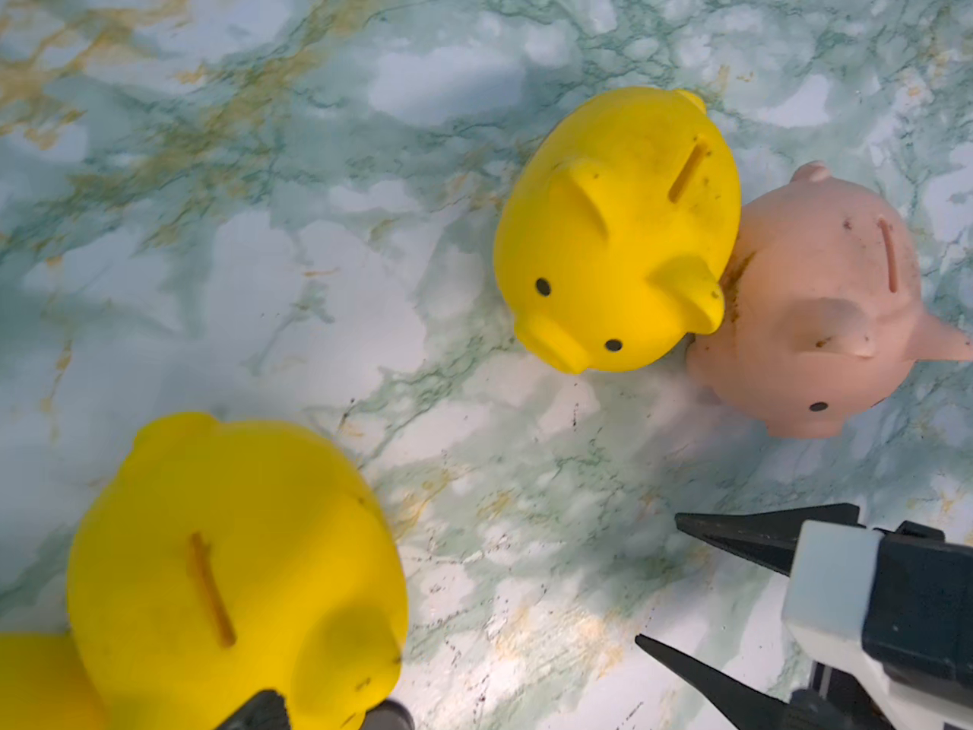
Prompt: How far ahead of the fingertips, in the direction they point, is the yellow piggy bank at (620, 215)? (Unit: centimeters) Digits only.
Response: 13.2

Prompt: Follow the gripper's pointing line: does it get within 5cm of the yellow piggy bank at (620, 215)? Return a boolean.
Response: false

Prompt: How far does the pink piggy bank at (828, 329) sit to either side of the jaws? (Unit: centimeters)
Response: 12.4 right

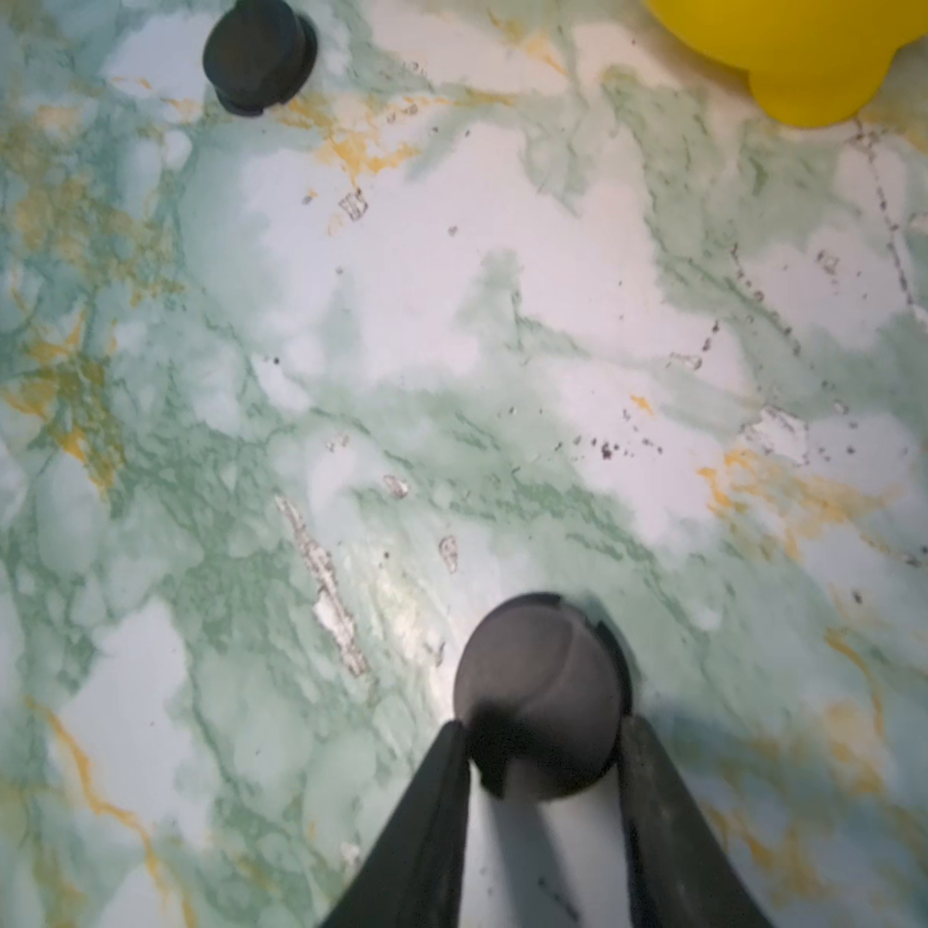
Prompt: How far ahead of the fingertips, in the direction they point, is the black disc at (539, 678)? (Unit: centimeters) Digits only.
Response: 0.5

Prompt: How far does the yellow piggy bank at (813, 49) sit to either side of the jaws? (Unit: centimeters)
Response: 5.2 right

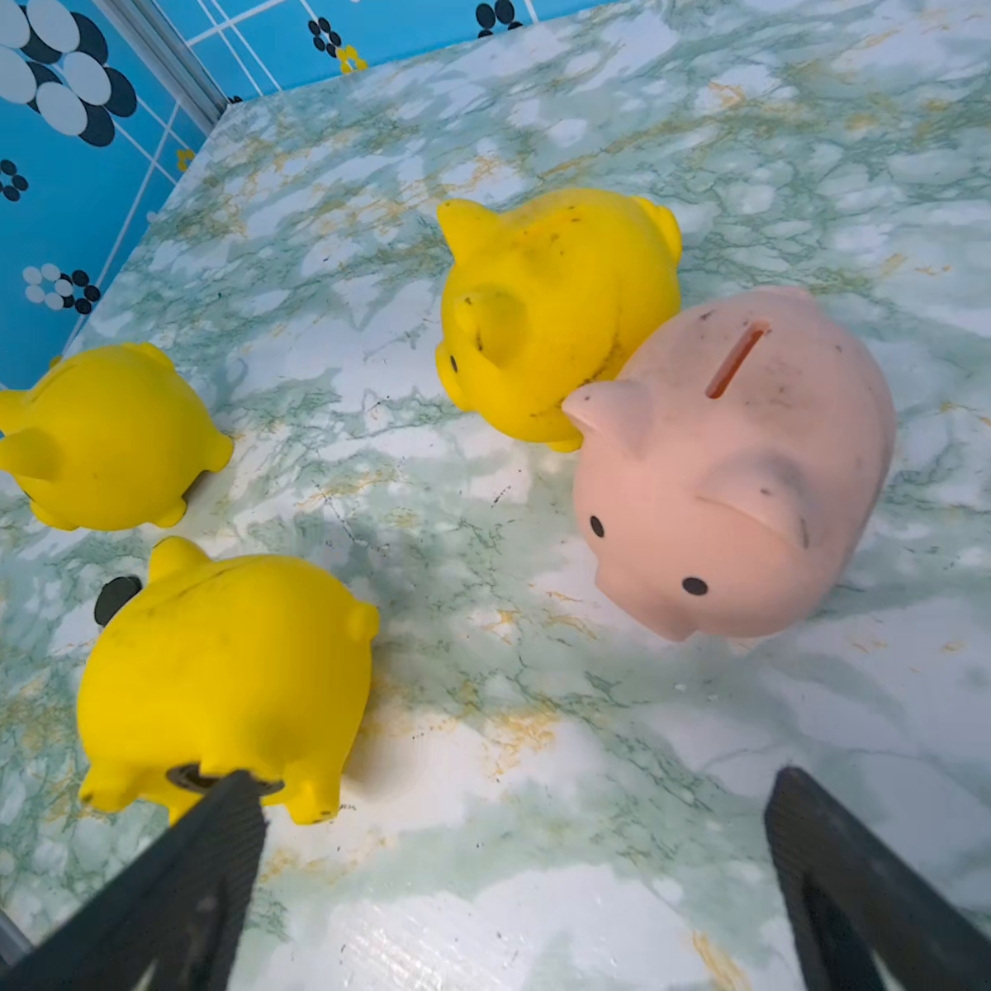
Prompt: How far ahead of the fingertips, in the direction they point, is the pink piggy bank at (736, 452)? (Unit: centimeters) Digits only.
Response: 8.3

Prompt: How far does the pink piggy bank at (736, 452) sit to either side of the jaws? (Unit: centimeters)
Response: 6.6 right

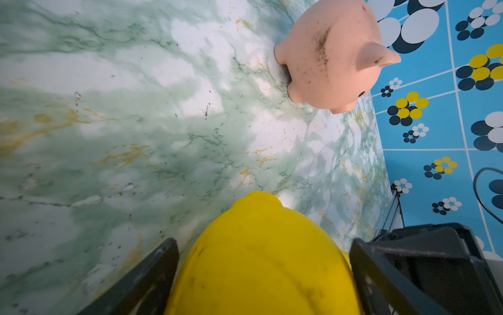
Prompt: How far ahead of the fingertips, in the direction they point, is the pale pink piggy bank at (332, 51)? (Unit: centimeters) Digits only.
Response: 13.1

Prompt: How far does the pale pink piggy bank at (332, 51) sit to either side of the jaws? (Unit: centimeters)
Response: 7.1 right

